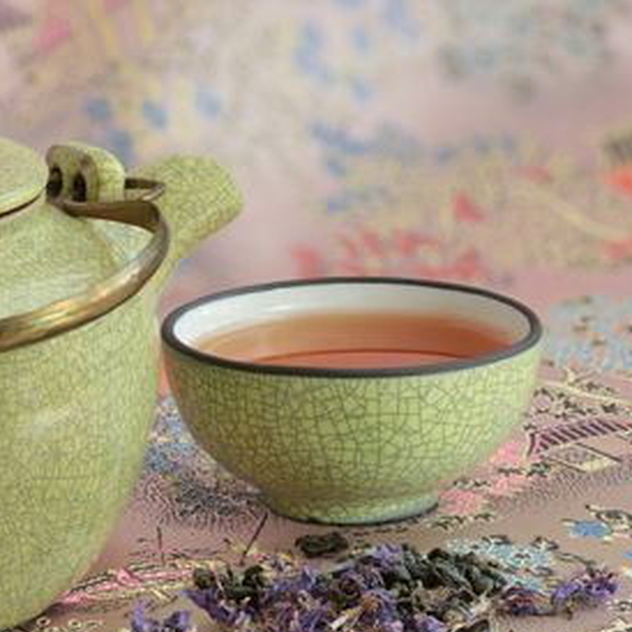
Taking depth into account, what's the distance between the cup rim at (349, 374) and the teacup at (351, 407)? 0.8cm
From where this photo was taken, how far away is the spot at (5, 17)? 107.7cm
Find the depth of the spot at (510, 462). 85.7cm
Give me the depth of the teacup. 78.3cm
